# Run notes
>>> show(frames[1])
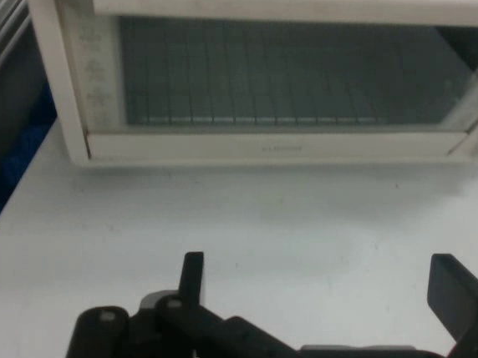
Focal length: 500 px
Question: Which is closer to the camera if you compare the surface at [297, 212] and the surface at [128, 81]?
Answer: surface at [128, 81]

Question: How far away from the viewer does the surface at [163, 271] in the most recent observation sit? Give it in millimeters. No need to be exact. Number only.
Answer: 495

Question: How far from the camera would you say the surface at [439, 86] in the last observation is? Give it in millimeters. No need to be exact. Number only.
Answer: 505

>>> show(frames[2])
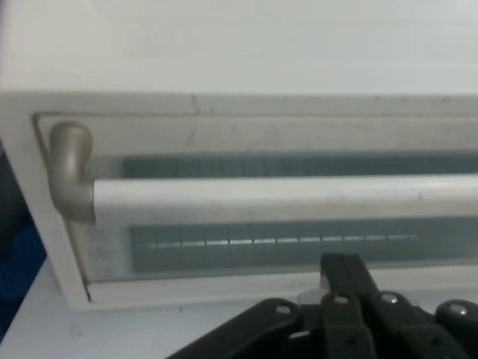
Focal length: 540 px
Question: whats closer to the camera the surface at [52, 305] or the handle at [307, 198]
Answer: handle at [307, 198]

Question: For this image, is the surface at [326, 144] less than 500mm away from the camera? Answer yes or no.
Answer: yes

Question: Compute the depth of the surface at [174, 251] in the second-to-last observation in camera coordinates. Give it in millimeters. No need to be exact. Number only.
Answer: 508

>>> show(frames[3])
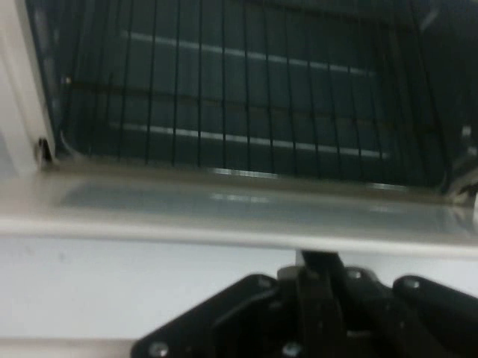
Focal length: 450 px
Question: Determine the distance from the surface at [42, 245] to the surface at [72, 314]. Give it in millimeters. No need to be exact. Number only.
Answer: 65

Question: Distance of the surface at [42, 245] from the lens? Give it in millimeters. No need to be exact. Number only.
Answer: 385

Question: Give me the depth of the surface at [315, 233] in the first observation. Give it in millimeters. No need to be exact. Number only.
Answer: 540

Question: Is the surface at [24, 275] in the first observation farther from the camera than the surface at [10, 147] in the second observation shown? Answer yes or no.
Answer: yes

